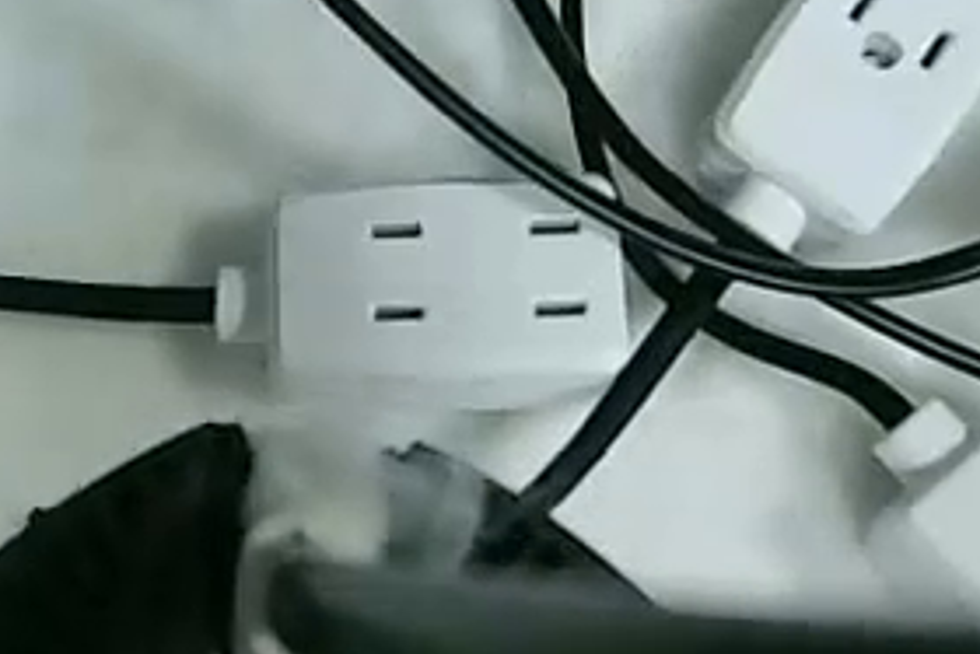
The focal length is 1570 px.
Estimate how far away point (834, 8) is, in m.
0.22
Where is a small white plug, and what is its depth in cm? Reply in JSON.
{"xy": [442, 299], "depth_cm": 21.0}
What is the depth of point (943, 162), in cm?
23.8
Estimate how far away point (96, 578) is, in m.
0.11
